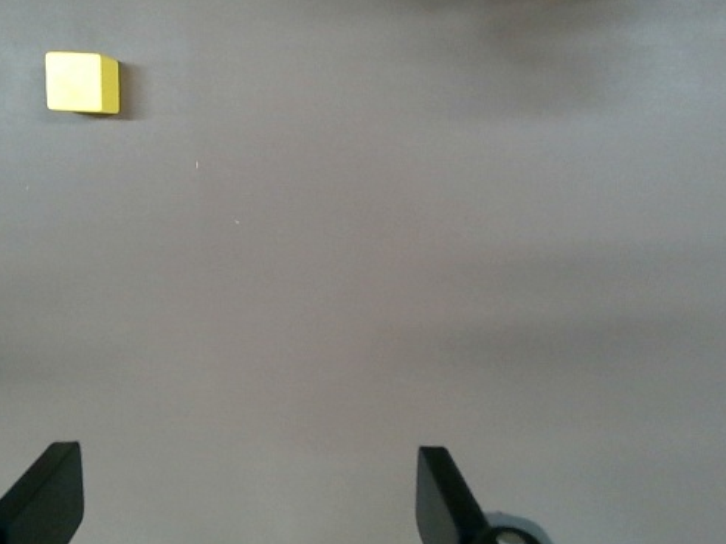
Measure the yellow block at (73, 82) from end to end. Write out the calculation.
Real size ≈ 6.3 cm
Edge pixels: (46, 82), (118, 82)
Apparent size = 118 − 46 = 72 px
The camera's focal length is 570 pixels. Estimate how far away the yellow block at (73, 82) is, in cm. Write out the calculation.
Distance from the camera = focal length × real size ÷ apparent size = 570 × 6.3 ÷ 72 = 49.9 cm
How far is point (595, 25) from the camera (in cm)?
51.8
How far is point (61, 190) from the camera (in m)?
0.566
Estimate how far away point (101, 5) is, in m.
0.530
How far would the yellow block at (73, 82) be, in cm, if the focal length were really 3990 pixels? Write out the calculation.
Distance from the camera = focal length × real size ÷ apparent size = 3990 × 6.3 ÷ 72 = 349.1 cm
